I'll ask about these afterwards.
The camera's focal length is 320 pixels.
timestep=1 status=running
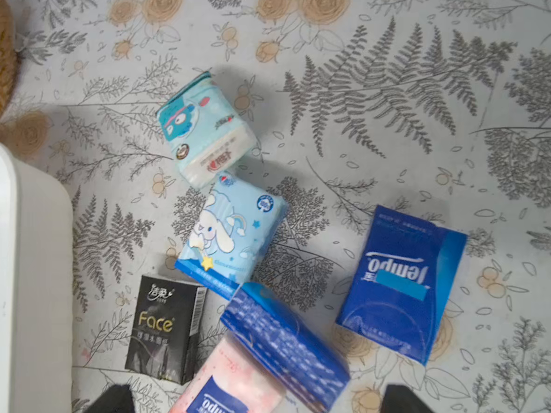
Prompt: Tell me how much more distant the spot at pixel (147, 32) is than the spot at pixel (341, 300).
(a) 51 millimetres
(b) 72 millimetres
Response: b

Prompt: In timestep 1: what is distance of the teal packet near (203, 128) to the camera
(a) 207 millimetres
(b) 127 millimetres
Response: a

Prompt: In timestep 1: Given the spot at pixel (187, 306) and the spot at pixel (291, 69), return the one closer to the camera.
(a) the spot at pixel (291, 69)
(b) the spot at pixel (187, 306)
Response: b

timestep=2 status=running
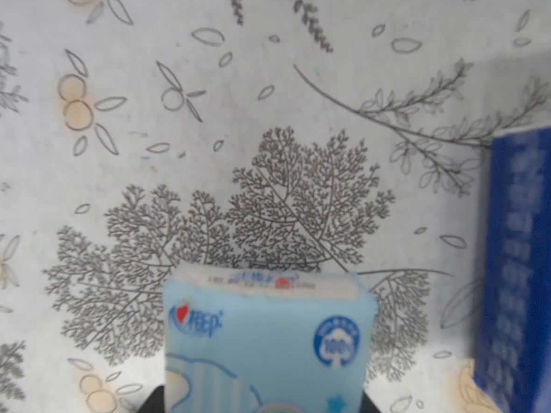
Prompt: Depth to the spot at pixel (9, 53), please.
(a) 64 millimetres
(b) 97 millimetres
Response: b

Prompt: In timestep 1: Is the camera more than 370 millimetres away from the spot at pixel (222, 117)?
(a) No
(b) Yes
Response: a

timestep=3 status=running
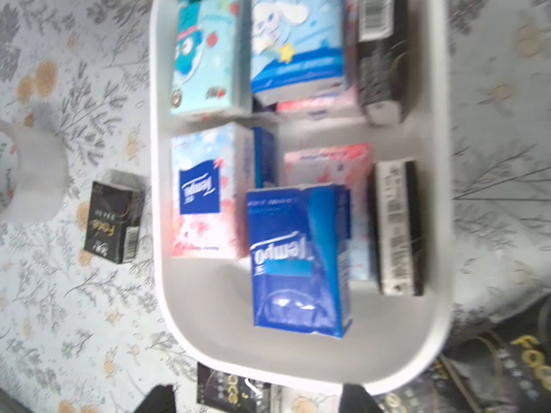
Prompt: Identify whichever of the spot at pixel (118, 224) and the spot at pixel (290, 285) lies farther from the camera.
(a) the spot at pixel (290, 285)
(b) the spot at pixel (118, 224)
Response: b

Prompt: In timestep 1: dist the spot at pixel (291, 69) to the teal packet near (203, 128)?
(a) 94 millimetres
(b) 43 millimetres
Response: a

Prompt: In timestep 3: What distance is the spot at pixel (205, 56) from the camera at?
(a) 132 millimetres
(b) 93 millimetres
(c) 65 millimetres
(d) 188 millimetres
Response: d

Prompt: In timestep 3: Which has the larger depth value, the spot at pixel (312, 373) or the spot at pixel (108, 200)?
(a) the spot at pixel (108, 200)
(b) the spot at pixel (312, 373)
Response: a

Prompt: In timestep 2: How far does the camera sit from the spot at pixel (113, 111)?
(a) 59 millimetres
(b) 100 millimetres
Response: b

